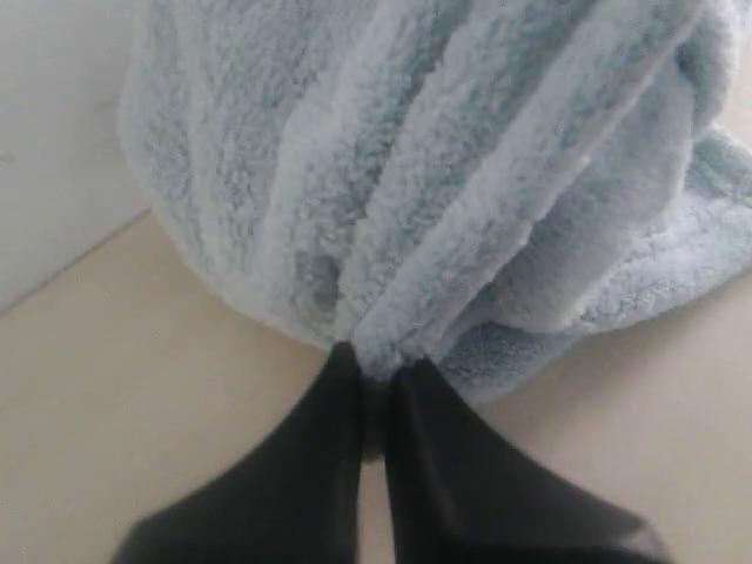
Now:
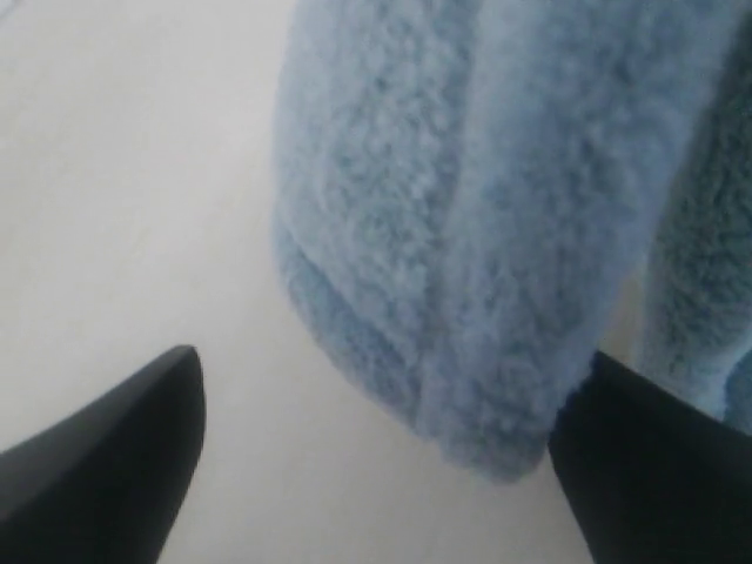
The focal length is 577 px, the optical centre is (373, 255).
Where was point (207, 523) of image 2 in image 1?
out of view
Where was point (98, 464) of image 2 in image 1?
on the gripper
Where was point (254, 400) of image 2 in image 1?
out of view
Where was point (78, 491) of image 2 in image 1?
on the gripper
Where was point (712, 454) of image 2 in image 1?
on the gripper
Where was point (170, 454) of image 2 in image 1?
on the gripper
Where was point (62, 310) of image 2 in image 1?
out of view
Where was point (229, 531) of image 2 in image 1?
out of view
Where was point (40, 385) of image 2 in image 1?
out of view
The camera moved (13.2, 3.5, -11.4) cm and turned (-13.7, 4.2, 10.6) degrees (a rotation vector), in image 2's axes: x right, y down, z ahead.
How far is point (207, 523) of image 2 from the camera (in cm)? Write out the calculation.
In image 1: out of view, so can't triangulate
Estimated depth ~ 21.7 cm
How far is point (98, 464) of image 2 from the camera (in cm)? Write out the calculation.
In image 1: it moves with the camera, so can't triangulate
Estimated depth ~ 7.2 cm
